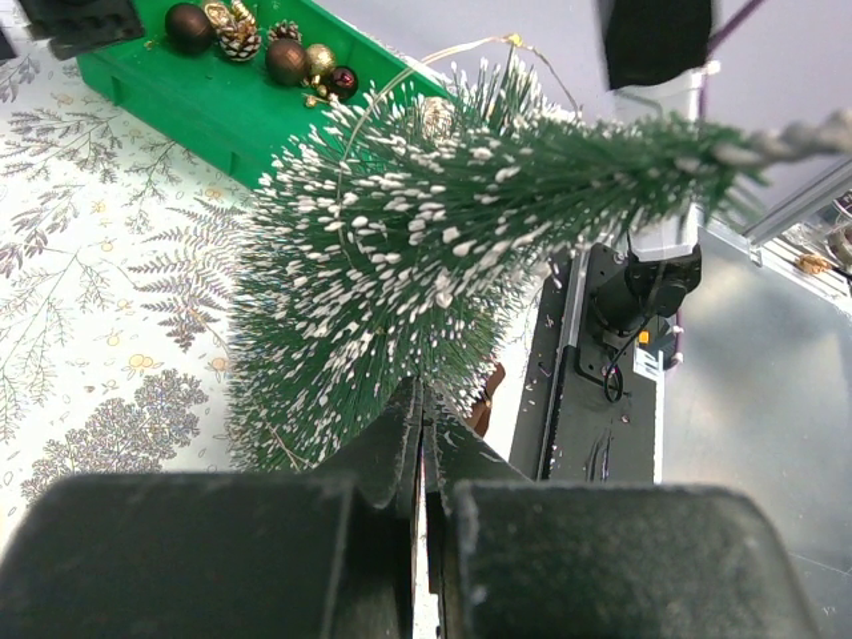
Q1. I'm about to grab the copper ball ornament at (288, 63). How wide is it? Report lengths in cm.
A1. ~4.8 cm

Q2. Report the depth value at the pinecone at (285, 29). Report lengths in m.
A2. ~0.583 m

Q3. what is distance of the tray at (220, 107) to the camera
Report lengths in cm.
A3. ~54.6 cm

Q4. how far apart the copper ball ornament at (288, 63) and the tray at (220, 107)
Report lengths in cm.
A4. ~8.9 cm

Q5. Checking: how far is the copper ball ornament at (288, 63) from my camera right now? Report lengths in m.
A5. ~0.563 m

